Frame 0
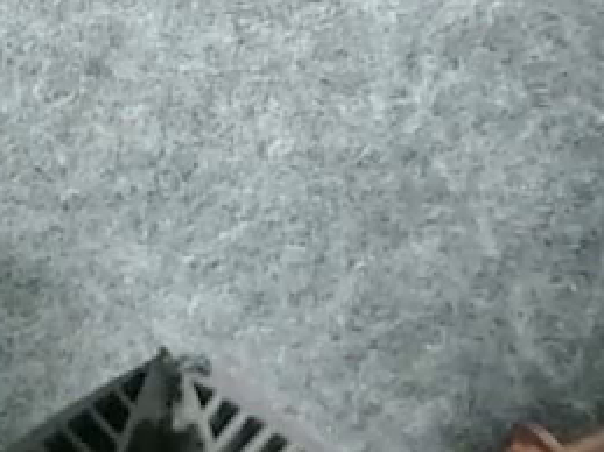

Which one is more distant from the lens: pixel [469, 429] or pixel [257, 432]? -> pixel [469, 429]
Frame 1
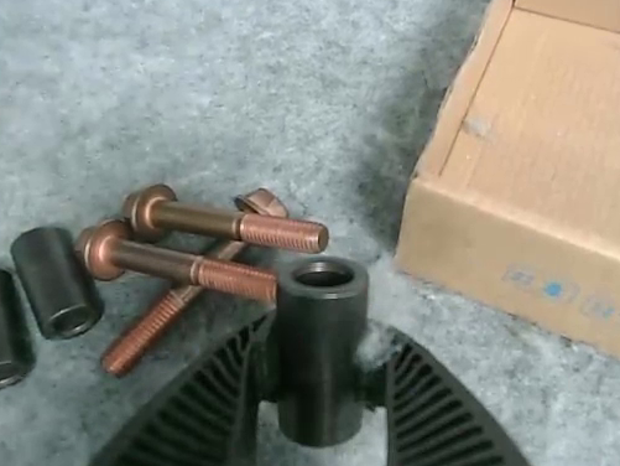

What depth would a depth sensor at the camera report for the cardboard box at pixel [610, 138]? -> 209mm
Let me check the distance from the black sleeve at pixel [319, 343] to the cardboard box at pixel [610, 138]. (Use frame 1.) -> 160mm
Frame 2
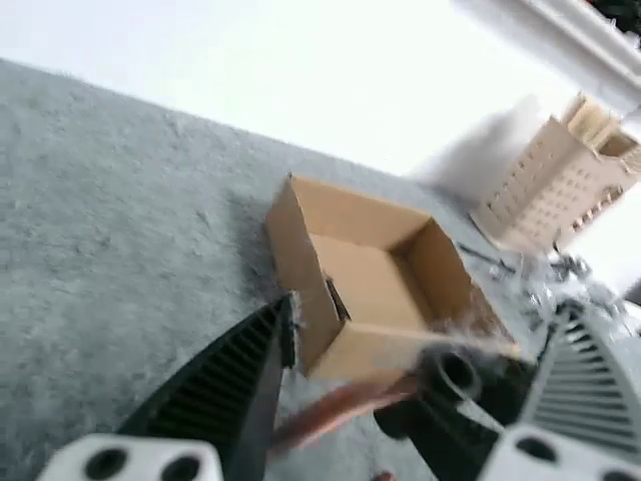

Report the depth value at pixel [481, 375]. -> 142mm
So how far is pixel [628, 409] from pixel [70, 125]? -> 384mm
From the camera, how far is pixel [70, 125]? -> 349mm
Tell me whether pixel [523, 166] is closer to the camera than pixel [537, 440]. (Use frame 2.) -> nope
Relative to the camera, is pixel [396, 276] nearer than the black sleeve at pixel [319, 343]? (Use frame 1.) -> nope
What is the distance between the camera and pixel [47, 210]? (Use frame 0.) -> 181mm
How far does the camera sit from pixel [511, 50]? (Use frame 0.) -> 194mm
